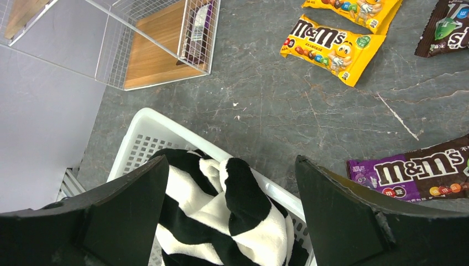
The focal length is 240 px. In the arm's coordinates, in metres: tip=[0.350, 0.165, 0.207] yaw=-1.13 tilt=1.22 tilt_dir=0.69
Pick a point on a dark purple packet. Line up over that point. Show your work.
Dark purple packet: pixel (422, 174)
Going straight down, the gripper lands at: (320, 178)
Offset right in the image ≈ 0.103 m
Offset up in the image ≈ -0.003 m
Image right, in the arm's axes = (cos(yaw), sin(yaw)) = (cos(-1.13), sin(-1.13)) = (0.427, -0.904)
Image up, in the arm's axes = (-sin(yaw), cos(yaw)) = (0.904, 0.427)
Move = offset right * image right + offset up * image up = 0.103 * (0.427, -0.904) + (-0.003) * (0.904, 0.427) = (0.041, -0.094) m
Goal = tip + move = (0.350, 0.165) + (0.041, -0.094) = (0.391, 0.071) m
Length of the move = sqrt(0.041^2 + (-0.094)^2) = 0.103 m
Lined up before the move (within 0.02 m)? 0.103 >= 0.02, so no
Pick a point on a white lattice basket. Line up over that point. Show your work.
White lattice basket: pixel (155, 133)
Going straight down, the gripper lands at: (320, 178)
Offset right in the image ≈ -0.252 m
Offset up in the image ≈ 0.083 m
Image right, in the arm's axes = (cos(yaw), sin(yaw)) = (cos(-1.13), sin(-1.13)) = (0.427, -0.904)
Image up, in the arm's axes = (-sin(yaw), cos(yaw)) = (0.904, 0.427)
Move = offset right * image right + offset up * image up = -0.252 * (0.427, -0.904) + 0.083 * (0.904, 0.427) = (-0.033, 0.263) m
Goal = tip + move = (0.350, 0.165) + (-0.033, 0.263) = (0.317, 0.428) m
Length of the move = sqrt((-0.033)^2 + 0.263^2) = 0.265 m
Lined up before the move (within 0.02 m)? 0.265 >= 0.02, so no
